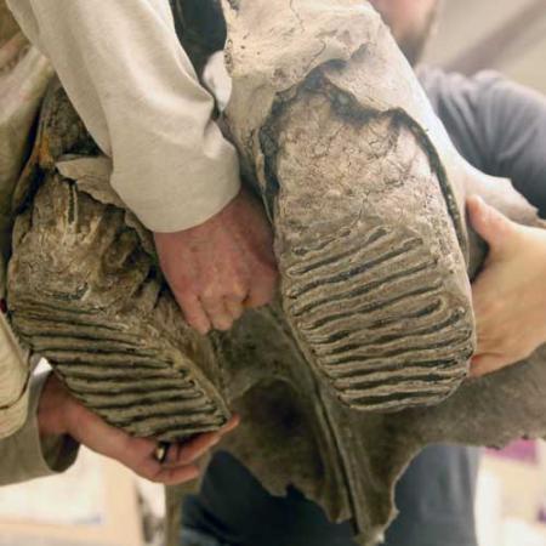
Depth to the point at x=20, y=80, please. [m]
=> Looks like 0.969 metres.
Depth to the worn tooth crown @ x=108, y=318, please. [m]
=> Looks like 0.928 metres.
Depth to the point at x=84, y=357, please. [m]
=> Looks like 0.964 metres.
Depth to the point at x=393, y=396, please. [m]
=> Looks like 0.914 metres.
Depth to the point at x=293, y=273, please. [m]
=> Looks like 0.853 metres.
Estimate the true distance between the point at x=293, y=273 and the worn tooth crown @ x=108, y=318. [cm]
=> Just about 14.6 centimetres.
